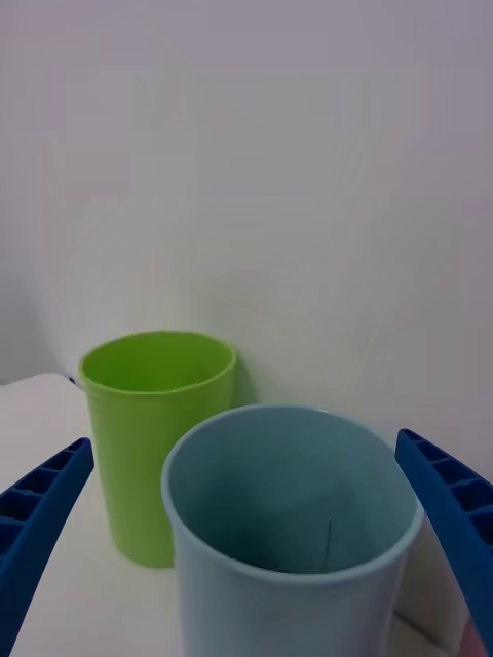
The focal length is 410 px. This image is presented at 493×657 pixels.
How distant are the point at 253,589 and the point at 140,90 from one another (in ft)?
1.691

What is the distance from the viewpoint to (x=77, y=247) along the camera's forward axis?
27.44 inches

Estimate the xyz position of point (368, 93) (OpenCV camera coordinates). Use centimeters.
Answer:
(9.4, -17.7, 29.7)

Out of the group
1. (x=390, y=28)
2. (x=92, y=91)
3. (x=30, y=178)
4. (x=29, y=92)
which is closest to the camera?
(x=390, y=28)

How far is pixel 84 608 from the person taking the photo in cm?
39.9

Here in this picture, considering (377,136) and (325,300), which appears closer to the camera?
(377,136)

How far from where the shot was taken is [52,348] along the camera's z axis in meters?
0.912

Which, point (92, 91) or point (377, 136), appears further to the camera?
point (92, 91)

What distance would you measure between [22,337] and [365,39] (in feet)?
3.388

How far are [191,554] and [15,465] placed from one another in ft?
1.632

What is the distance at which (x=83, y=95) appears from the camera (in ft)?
1.845

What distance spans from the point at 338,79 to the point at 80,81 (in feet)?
1.376

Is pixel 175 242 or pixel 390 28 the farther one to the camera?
pixel 175 242

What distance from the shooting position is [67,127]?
0.618 meters

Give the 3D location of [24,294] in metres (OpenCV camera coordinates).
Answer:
(-0.521, -0.089, 0.958)

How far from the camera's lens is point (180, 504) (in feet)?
0.938

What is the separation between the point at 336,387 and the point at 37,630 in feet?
1.204

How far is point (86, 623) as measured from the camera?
0.385m

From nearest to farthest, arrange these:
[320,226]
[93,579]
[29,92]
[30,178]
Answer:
[320,226]
[93,579]
[29,92]
[30,178]

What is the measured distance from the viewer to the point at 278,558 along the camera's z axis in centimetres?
39.6

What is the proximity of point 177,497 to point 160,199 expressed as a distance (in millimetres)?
365

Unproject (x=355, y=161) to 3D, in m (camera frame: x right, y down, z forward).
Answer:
(0.090, -0.135, 0.318)

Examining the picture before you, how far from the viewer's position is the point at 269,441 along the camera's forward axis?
349 millimetres
